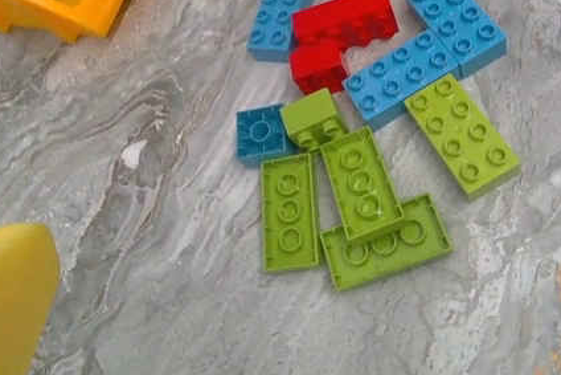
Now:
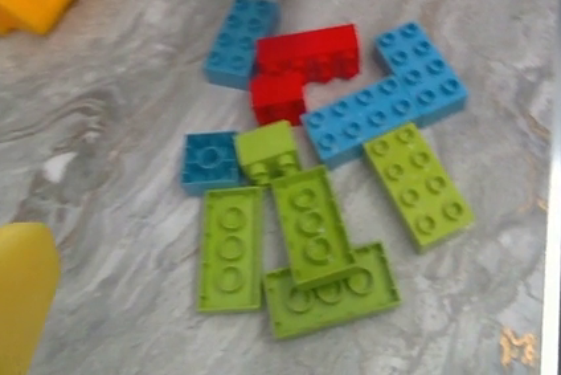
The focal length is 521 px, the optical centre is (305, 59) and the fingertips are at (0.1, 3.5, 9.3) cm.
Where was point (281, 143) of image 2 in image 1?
[322, 110]
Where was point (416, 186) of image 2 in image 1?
[457, 136]
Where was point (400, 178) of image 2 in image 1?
[441, 130]
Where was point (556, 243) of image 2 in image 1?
out of view
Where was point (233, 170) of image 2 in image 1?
[284, 140]
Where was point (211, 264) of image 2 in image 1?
[272, 228]
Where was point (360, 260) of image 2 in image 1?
[409, 212]
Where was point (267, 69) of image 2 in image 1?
[305, 41]
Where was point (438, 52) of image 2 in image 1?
out of view
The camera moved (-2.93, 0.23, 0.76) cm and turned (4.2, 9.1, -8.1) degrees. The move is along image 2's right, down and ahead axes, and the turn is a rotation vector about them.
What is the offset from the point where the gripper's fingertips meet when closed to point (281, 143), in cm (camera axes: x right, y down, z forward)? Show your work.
In image 1: (322, 110)
Lens distortion: small
With the camera's turn undone = (322, 110) rotated by (-4.2, -9.1, 8.1) degrees = (229, 145)
Parallax in x = 229 - 281 = -52 px
Pixels from centre = 229 - 305 = -76 px
Depth = (focal length * move right - pixels from centre * move ahead) / parallax = (521 * (-2.93) - (-76) * 0.76) / (-52) = (-1526.53 - (-57.76)) / (-52) = -1468.77 / (-52) = 28.2 cm
Right of the camera = (x - centre x) * depth / focal length = (281 - 305) * 28.2 / 521 = -1.3 cm
Down from the camera = (y - centre y) * depth / focal length = (143 - 59) * 28.2 / 521 = 4.5 cm
Offset = (right, down, depth) - fingertips = (-1.3, 4.5, 28.2) - (0.1, 3.5, 9.3) = (-1.4, 1.0, 18.9) cm
Between the fingers? no
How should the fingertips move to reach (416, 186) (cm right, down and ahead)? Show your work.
In image 1: (457, 136)
Lens distortion: small
With the camera's turn undone = (457, 136) rotated by (-4.2, -9.1, 8.1) degrees = (358, 187)
Parallax in x = 358 - 416 = -58 px
Pixels from centre = 358 - 305 = 53 px
Depth = (focal length * move right - pixels from centre * move ahead) / parallax = (521 * (-2.93) - 53 * 0.76) / (-58) = (-1526.53 - 40.28) / (-58) = -1566.81 / (-58) = 27.0 cm
Right of the camera = (x - centre x) * depth / focal length = (416 - 305) * 27.0 / 521 = 5.8 cm
Down from the camera = (y - centre y) * depth / focal length = (186 - 59) * 27.0 / 521 = 6.6 cm
Offset = (right, down, depth) - fingertips = (5.8, 6.6, 27.0) - (0.1, 3.5, 9.3) = (5.7, 3.1, 17.7) cm
Between the fingers? no
